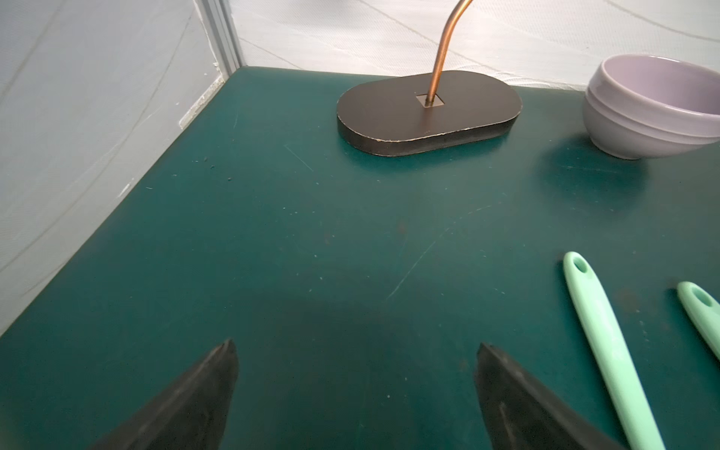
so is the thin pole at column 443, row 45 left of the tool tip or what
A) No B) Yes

A)

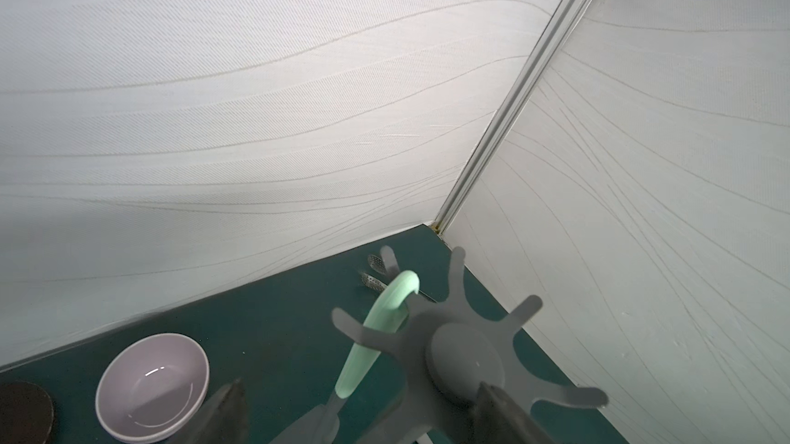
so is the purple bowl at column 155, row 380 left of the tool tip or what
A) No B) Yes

B)

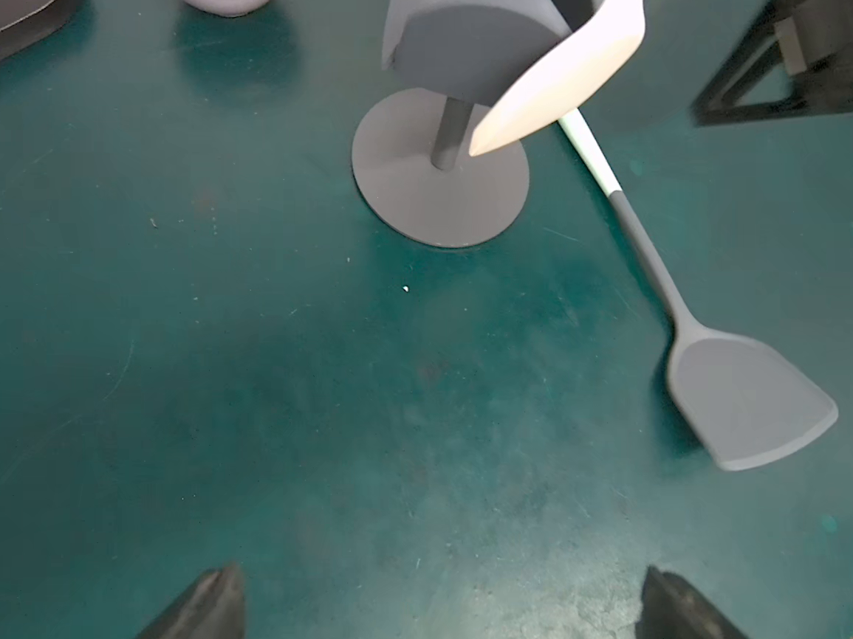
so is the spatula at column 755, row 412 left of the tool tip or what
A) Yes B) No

B)

